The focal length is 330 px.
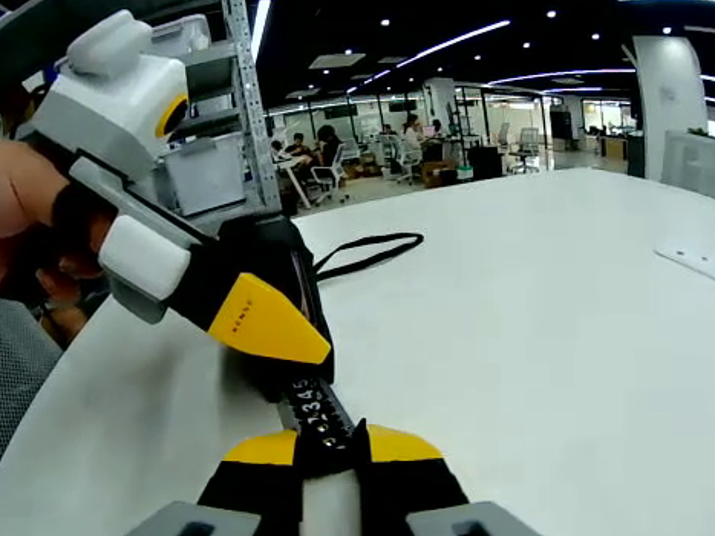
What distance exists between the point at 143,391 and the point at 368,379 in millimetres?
140

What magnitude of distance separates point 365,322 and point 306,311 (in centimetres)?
7.2

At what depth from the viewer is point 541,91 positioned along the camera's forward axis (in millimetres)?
5192

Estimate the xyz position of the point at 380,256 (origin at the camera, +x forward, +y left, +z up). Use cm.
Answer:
(29.4, -2.1, 1.0)

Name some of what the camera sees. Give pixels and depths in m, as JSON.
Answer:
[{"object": "blade", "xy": [320, 411], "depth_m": 0.121}]

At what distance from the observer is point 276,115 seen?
5.359 m

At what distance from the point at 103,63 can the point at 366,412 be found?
197mm

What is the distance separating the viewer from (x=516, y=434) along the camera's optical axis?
0.107 m

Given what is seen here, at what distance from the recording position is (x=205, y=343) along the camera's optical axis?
0.677 ft

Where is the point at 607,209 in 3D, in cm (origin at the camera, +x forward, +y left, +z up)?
(36.7, -36.8, 8.8)

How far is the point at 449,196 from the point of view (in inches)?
20.74

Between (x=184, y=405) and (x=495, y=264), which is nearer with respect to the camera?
(x=184, y=405)

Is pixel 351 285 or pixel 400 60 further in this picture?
pixel 400 60

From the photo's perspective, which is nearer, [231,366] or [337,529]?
[337,529]

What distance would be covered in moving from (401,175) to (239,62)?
4.661m

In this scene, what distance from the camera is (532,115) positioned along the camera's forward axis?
5.241 meters

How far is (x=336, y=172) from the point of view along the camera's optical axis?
401.9 centimetres

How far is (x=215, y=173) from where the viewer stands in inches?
40.42
